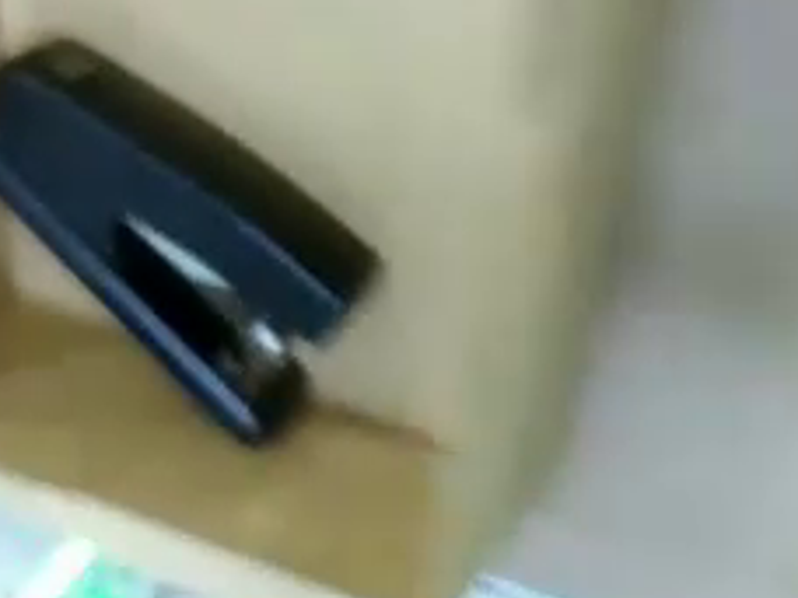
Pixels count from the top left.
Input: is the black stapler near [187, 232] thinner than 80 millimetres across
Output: Yes
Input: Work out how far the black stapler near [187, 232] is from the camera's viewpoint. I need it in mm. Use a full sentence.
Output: The black stapler near [187, 232] lies at roughly 312 millimetres from the camera.
